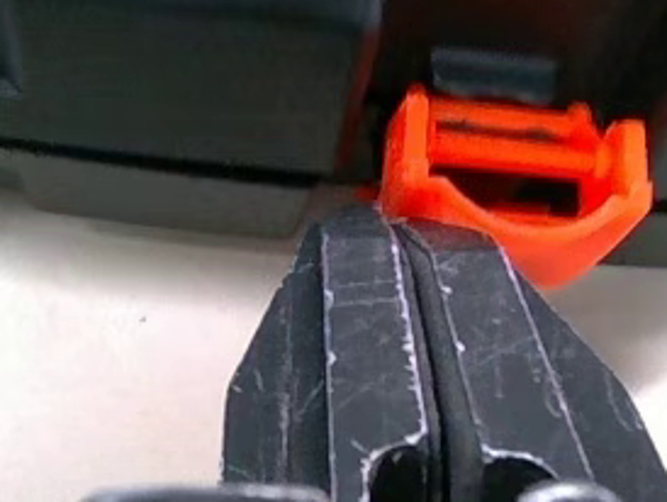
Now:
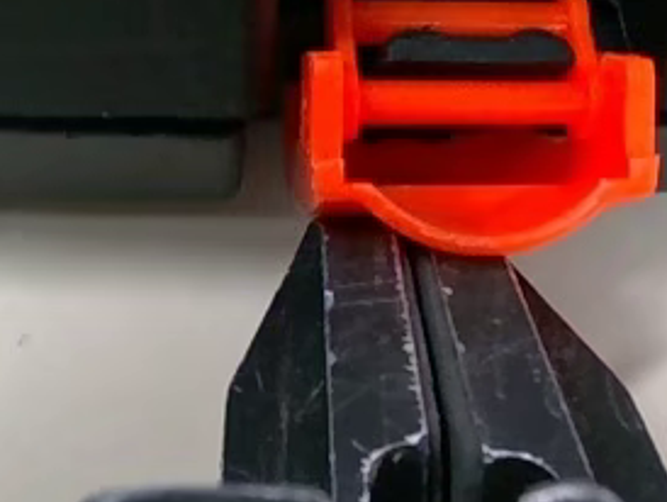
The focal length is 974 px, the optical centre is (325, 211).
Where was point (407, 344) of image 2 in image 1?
on the gripper
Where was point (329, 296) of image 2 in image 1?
on the gripper
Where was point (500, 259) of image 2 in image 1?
on the gripper
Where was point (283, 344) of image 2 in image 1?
on the gripper
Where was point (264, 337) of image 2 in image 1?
on the gripper
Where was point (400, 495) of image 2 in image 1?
on the gripper
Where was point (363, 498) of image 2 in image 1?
on the gripper
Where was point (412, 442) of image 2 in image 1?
on the gripper
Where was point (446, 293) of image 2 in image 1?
on the gripper
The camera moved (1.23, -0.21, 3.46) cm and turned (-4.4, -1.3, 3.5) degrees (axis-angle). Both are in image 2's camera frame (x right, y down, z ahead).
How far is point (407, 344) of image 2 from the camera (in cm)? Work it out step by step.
Same point in image 1: it moves with the camera, so can't triangulate
Depth: about 7.0 cm
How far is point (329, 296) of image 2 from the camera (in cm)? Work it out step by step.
Same point in image 1: it moves with the camera, so can't triangulate
Depth: about 7.4 cm
